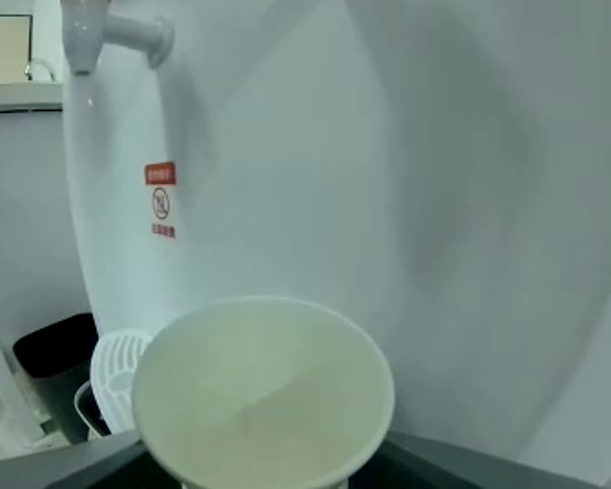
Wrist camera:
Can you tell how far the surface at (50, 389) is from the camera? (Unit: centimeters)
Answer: Close to 28.9 centimeters.
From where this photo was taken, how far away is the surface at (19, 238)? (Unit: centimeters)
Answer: Close to 38.9 centimeters.
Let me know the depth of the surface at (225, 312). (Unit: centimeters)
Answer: 7.5 centimeters, roughly.
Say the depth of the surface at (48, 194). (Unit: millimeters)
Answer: 435 millimeters from the camera.
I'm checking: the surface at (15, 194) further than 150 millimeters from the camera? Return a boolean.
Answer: true
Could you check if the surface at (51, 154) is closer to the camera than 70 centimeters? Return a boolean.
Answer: true
